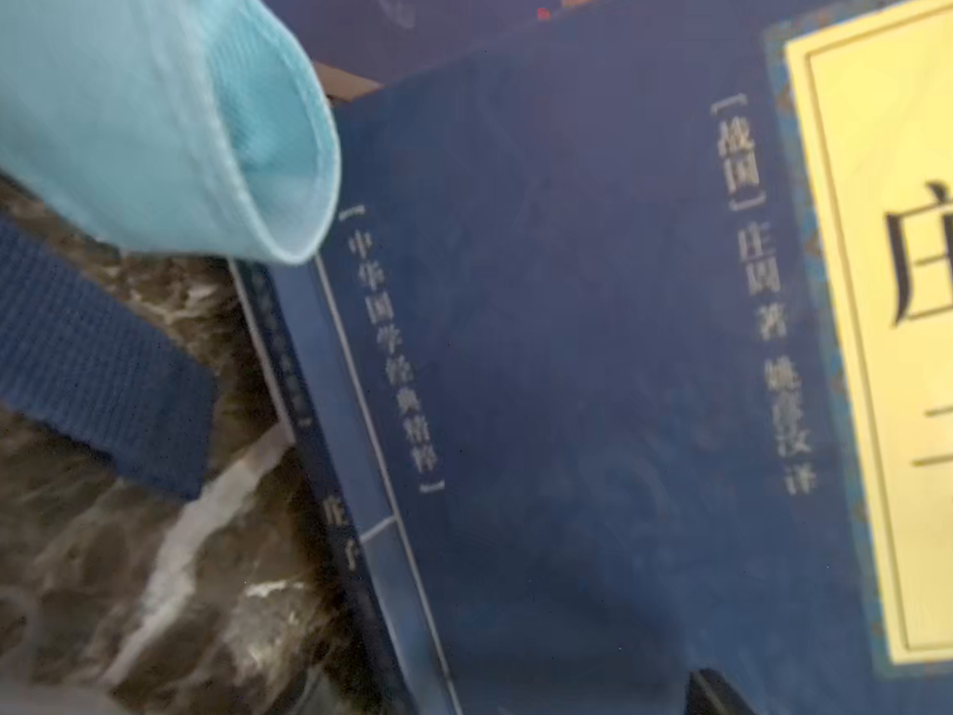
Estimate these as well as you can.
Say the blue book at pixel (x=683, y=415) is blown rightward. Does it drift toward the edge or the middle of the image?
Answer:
the edge
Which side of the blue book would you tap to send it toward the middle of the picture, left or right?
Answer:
right
